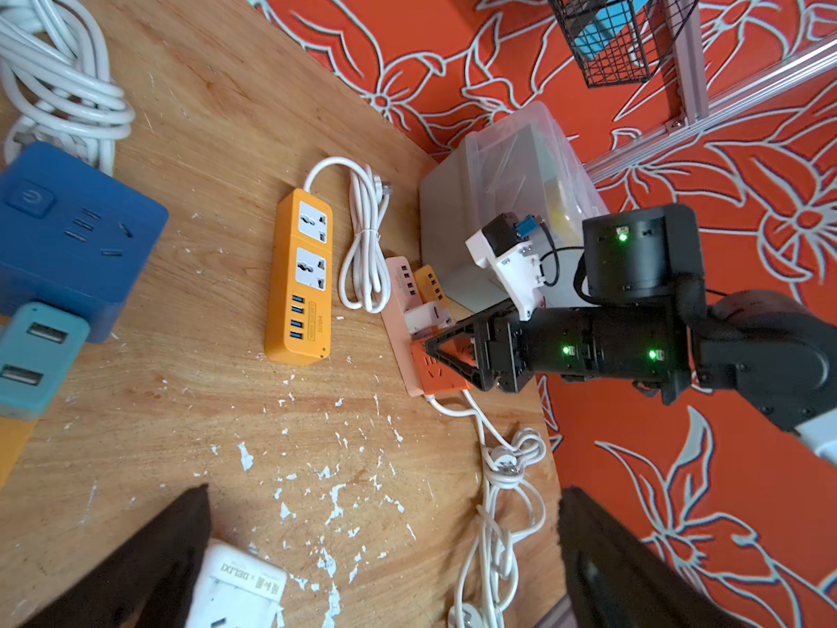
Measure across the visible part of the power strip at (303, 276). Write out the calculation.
Physical size: about 5.3 cm
Opposite edges: (271, 274), (328, 279)
Size in pixels = sqrt((328 - 271)^2 + (279 - 274)^2) = 57 px
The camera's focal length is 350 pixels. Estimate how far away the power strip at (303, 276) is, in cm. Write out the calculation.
Distance = focal length * physical size / size in pixels = 350 * 5.3 / 57 = 32.5 cm
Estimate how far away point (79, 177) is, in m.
0.165
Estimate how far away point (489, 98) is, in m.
0.605
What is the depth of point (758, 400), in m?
0.226
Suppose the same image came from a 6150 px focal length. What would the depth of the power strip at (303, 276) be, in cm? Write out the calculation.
Distance = focal length * physical size / size in pixels = 6150 * 5.3 / 57 = 571.8 cm
